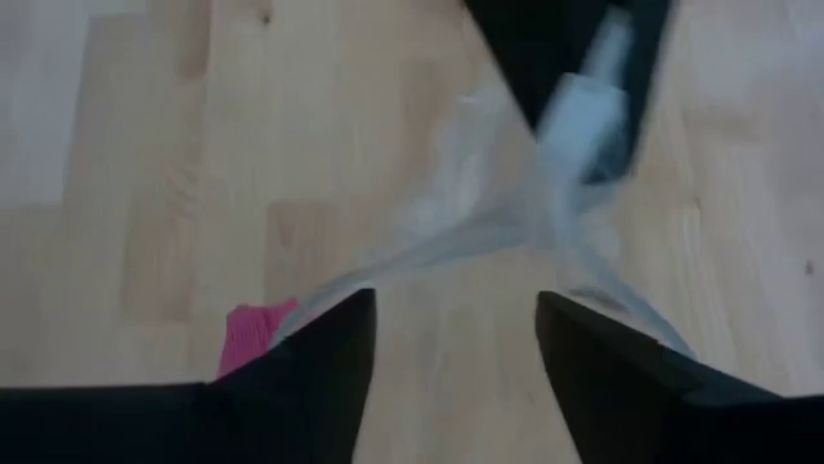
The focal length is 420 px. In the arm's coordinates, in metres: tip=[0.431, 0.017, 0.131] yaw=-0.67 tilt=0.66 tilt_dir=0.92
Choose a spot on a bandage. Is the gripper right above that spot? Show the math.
Bandage: at (251, 337)
Going straight down, the gripper lands at: (439, 336)
Gap right in the picture ≈ -0.105 m
Gap up in the picture ≈ -0.001 m
Picture right, in the arm's axes = (cos(yaw), sin(yaw)) = (cos(-0.67), sin(-0.67)) = (0.784, -0.621)
Picture up, in the arm's axes = (-sin(yaw), cos(yaw)) = (0.621, 0.784)
Move = gap right × picture right + gap up × picture up = -0.105 × (0.784, -0.621) + (-0.001) × (0.621, 0.784) = (-0.083, 0.064) m
New position = tip + move = (0.431, 0.017) + (-0.083, 0.064) = (0.348, 0.081) m
Length of the move = √((-0.083)² + 0.064²) = 0.105 m
Lined up (within 0.02 m)? 0.105 ≥ 0.02, so no
